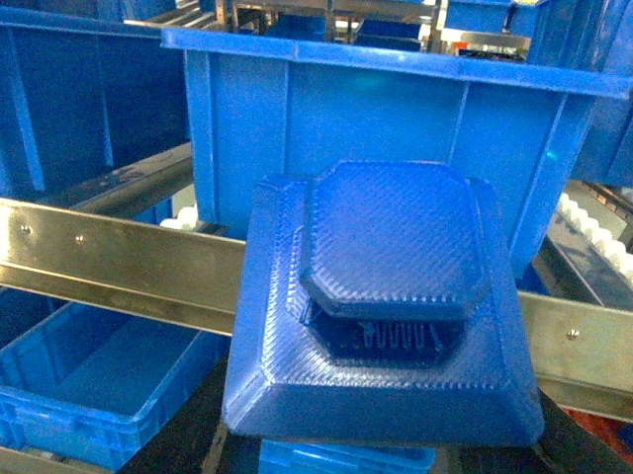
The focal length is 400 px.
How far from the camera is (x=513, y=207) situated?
1.057 ft

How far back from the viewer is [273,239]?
0.07m

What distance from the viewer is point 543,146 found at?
29.5cm

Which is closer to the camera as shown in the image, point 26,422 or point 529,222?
point 529,222

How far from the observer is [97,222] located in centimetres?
34.0

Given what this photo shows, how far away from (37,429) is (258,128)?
0.68 meters

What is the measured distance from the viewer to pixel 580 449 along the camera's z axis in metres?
0.06

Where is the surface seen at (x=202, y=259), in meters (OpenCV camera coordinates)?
(-0.103, 0.010, 0.330)

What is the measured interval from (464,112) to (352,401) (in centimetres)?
28.0

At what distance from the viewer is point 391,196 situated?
6.8cm

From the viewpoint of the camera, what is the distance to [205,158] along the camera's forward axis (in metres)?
0.35

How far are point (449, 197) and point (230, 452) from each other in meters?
0.06

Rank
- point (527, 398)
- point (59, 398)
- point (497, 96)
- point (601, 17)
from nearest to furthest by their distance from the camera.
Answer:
point (527, 398) < point (497, 96) < point (601, 17) < point (59, 398)

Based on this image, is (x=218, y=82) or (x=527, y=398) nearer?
(x=527, y=398)

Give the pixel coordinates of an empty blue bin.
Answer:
(89,386)

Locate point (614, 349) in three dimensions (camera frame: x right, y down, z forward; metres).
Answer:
(0.209, 0.075, 0.289)

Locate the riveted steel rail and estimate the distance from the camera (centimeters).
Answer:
(110, 262), 35.2 centimeters

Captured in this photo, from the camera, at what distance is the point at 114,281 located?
0.36 metres
